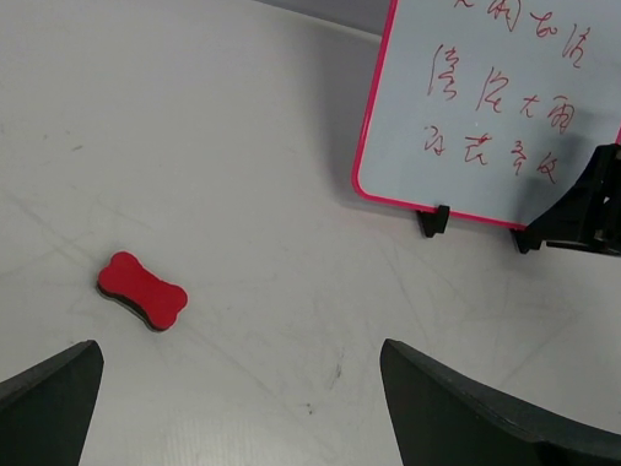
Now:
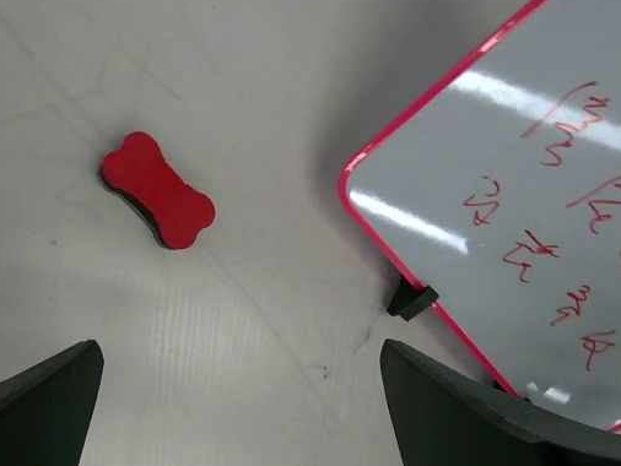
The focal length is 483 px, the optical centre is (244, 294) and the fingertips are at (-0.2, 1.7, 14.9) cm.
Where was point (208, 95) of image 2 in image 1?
[167, 219]
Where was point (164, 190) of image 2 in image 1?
[145, 287]
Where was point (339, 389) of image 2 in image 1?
[326, 422]
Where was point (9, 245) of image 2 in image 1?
[38, 350]
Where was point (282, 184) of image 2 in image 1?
[237, 269]
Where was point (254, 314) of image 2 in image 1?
[238, 372]
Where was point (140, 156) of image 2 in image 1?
[124, 267]
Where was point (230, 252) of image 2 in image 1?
[208, 327]
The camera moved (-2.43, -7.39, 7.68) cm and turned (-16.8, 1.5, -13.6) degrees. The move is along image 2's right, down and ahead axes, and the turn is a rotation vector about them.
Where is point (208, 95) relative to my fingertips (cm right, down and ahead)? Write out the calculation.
Same point in image 1: (167, 219)
Lens distortion: small
With the camera's turn undone = (167, 219) rotated by (16.8, -1.5, 13.6) degrees = (185, 43)
Disparity in y = 43 - 95 = -52 px
Pixels from centre = 43 - 294 = -251 px
Depth = (focal length · move down - pixels from centre · move ahead) / disparity = (483 · (-7.39) - (-251) · 7.68) / (-52) = (-3569.37 - (-1927.68)) / (-52) = -1641.69 / (-52) = 31.6 cm
Right of the camera = (x - centre x) · depth / focal length = (208 - 244) · 31.6 / 483 = -2.4 cm
Down from the camera = (y - centre y) · depth / focal length = (95 - 294) · 31.6 / 483 = -13.0 cm
From the fingertips = (right, down, depth) - fingertips = (-2.4, -13.0, 31.6) - (-0.2, 1.7, 14.9) = (-2.2, -14.7, 16.7) cm
If I closed now, would that point be between the fingertips? no
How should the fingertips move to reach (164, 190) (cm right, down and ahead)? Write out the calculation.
Same point in image 1: (145, 287)
Lens distortion: small
With the camera's turn undone = (145, 287) rotated by (16.8, -1.5, 13.6) degrees = (148, 115)
Disparity in y = 115 - 190 = -75 px
Pixels from centre = 115 - 294 = -179 px
Depth = (focal length · move down - pixels from centre · move ahead) / disparity = (483 · (-7.39) - (-179) · 7.68) / (-75) = (-3569.37 - (-1374.72)) / (-75) = -2194.65 / (-75) = 29.3 cm
Right of the camera = (x - centre x) · depth / focal length = (164 - 244) · 29.3 / 483 = -4.9 cm
Down from the camera = (y - centre y) · depth / focal length = (190 - 294) · 29.3 / 483 = -6.3 cm
From the fingertips = (right, down, depth) - fingertips = (-4.9, -6.3, 29.3) - (-0.2, 1.7, 14.9) = (-4.7, -8.0, 14.4) cm
If I closed now, would that point be between the fingertips? no
